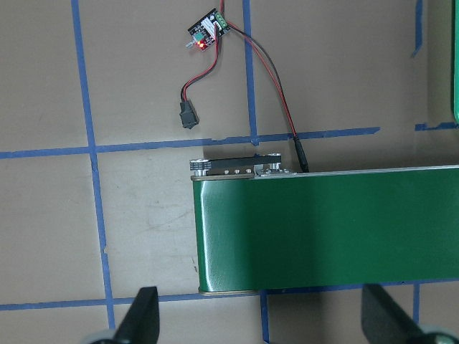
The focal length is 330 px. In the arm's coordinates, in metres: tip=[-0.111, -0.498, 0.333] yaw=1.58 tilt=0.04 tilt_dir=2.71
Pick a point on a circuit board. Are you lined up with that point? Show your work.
Circuit board: pixel (201, 31)
Spot straight below the gripper: (239, 201)
Error right in the picture ≈ -0.047 m
Error up in the picture ≈ 0.231 m
Picture right, in the arm's axes = (cos(yaw), sin(yaw)) = (cos(1.58), sin(1.58)) = (-0.009, 1.000)
Picture up, in the arm's axes = (-sin(yaw), cos(yaw)) = (-1.000, -0.009)
Move = error right · picture right + error up · picture up = -0.047 · (-0.009, 1.000) + 0.231 · (-1.000, -0.009) = (-0.231, -0.049) m
Target = tip + move = (-0.111, -0.498) + (-0.231, -0.049) = (-0.342, -0.547) m
Length of the move = √((-0.231)² + (-0.049)²) = 0.236 m
Lined up (within 0.02 m)? 0.236 ≥ 0.02, so no
